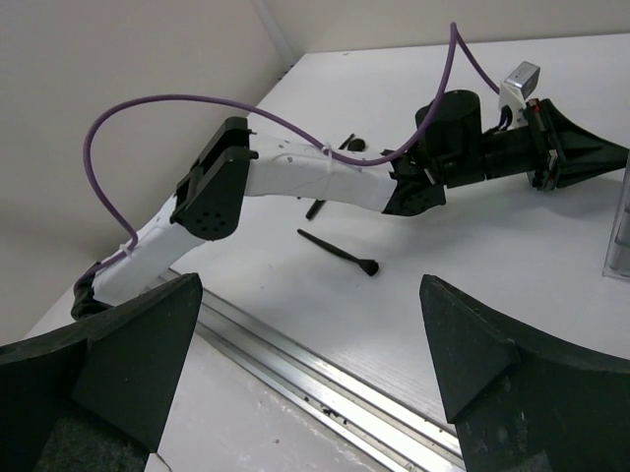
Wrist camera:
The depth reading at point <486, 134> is 18.0 in.
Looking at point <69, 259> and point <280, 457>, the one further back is point <69, 259>.
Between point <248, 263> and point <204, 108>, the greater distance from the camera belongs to point <204, 108>.
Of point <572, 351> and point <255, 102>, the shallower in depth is point <572, 351>.
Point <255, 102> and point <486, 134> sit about 30.3 in from each other.
